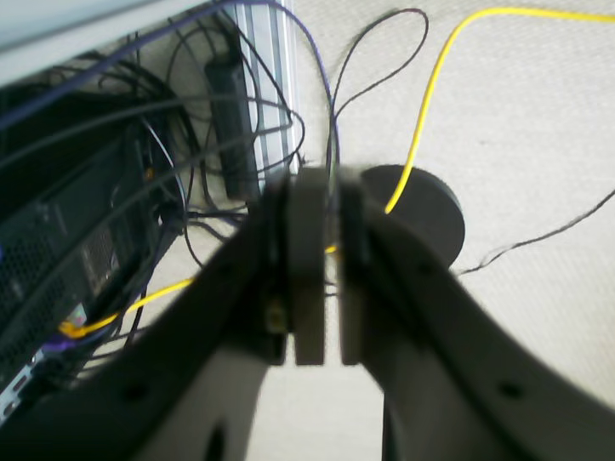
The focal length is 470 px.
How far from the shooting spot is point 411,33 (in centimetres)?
58.3

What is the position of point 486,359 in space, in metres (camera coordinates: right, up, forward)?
(0.024, -0.018, 0.063)

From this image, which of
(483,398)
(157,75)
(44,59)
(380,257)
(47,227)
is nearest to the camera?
(483,398)

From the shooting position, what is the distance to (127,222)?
2.074ft

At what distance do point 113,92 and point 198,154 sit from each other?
148 mm

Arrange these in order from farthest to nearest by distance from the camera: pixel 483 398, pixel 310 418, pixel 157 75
pixel 310 418, pixel 157 75, pixel 483 398

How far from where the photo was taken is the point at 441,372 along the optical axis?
6.3 centimetres

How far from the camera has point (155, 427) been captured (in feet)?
0.18

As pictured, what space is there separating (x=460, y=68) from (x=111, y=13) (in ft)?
1.58

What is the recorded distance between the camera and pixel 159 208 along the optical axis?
0.71 m

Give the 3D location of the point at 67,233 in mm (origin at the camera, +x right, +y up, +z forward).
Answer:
(-260, -3, 517)

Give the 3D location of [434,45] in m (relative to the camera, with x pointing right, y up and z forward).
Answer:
(0.162, 0.236, 0.586)

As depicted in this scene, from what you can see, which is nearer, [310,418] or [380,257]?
[380,257]

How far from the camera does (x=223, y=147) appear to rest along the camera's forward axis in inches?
25.66

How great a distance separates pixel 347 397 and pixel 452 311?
0.94 m

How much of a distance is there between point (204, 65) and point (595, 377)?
86.9 cm

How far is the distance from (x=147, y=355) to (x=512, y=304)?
0.82 meters

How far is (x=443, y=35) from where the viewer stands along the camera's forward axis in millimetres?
578

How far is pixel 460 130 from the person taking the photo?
0.64 metres

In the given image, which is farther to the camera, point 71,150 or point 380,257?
point 71,150

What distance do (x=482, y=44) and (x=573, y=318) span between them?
502 millimetres

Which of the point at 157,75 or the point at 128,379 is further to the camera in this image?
the point at 157,75

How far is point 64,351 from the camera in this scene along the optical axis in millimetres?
530
